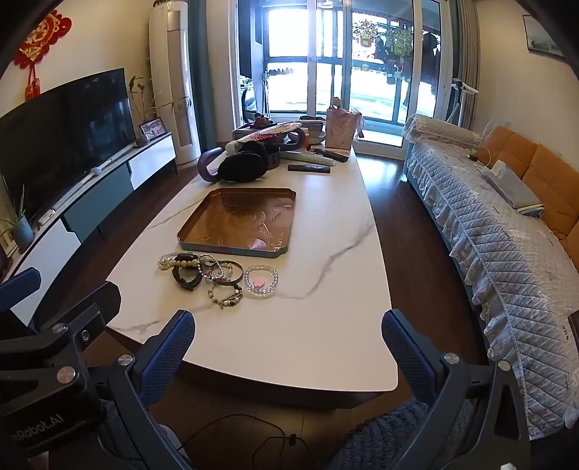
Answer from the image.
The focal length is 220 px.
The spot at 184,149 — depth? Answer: About 68.9in.
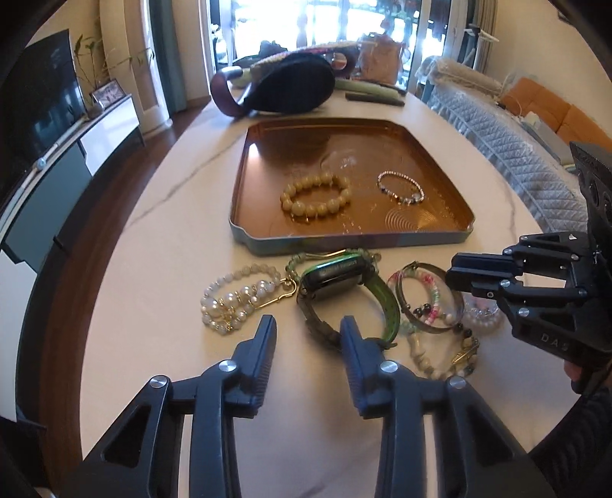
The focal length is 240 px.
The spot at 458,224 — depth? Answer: About 8.8in.
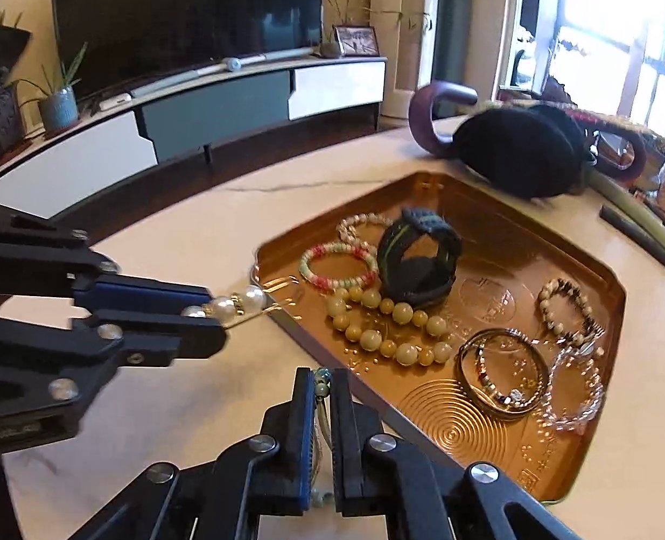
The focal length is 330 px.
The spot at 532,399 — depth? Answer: About 6.5in.
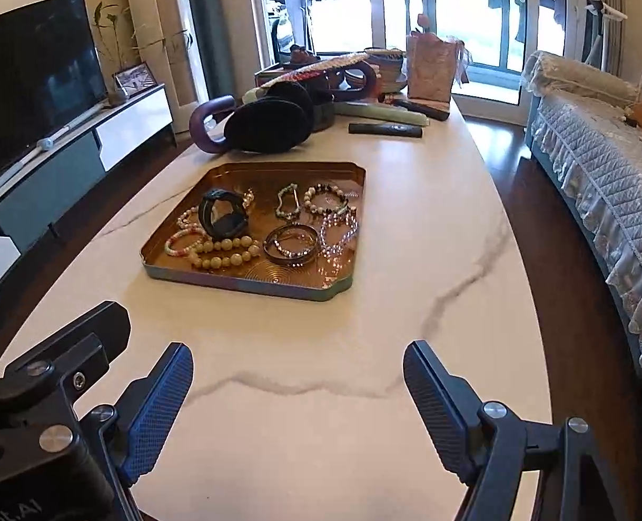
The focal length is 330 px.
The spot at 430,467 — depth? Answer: About 7.5in.
